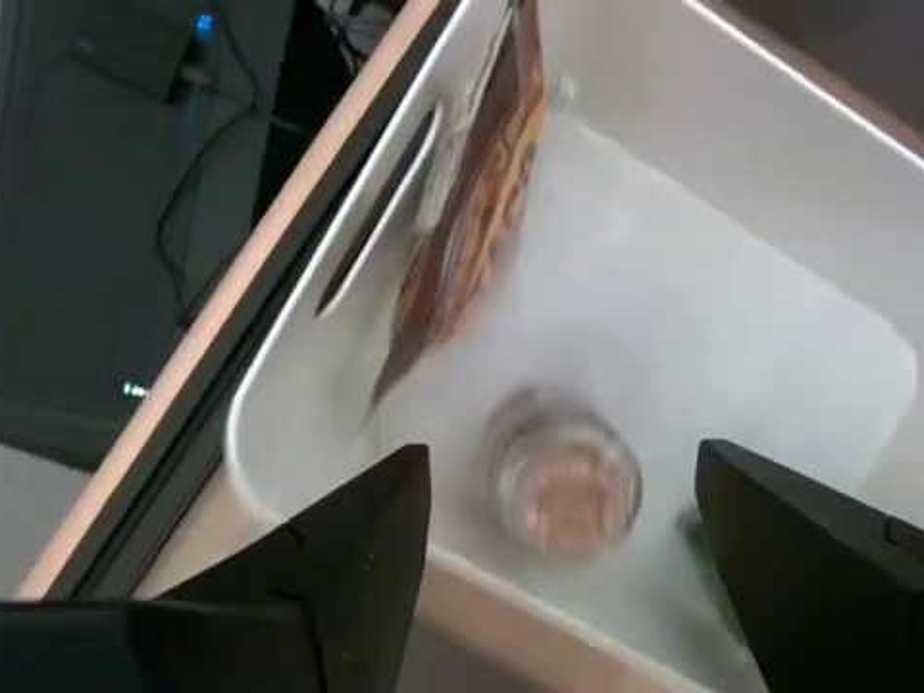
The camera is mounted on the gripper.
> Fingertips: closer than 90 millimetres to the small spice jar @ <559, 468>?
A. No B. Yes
B. Yes
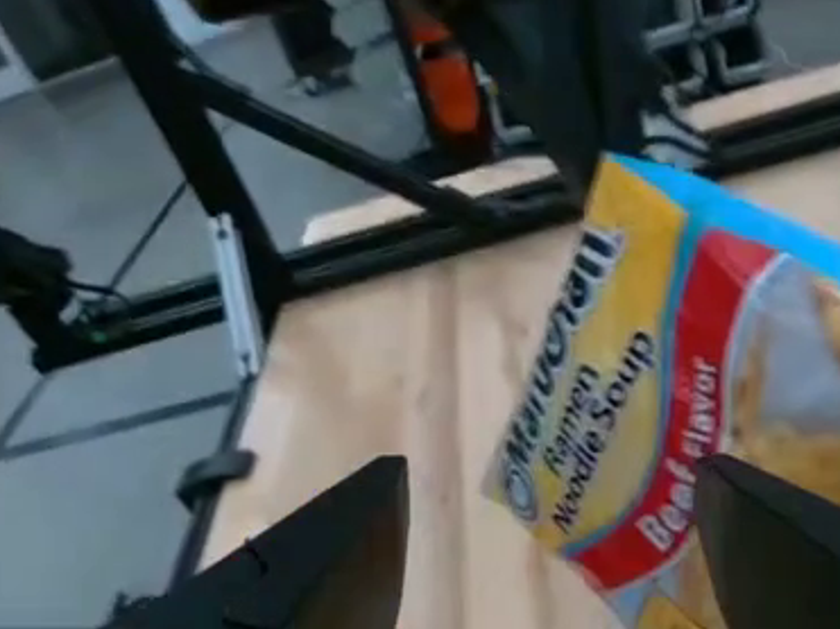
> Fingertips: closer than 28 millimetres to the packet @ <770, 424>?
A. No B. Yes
A. No
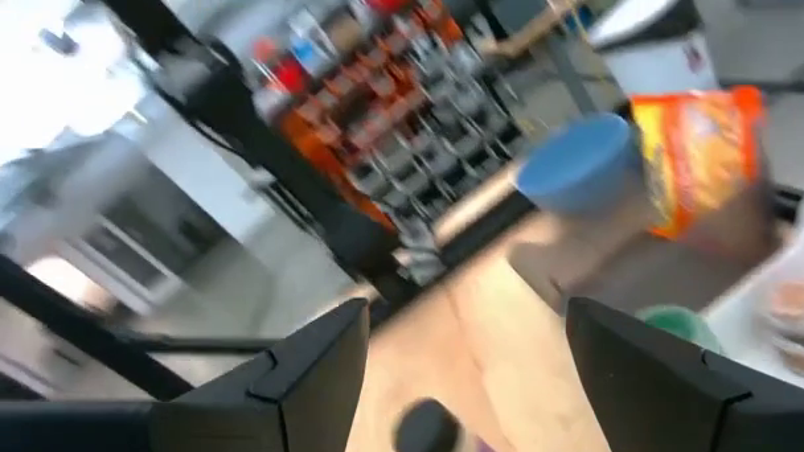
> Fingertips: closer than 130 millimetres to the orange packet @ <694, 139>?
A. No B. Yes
A. No
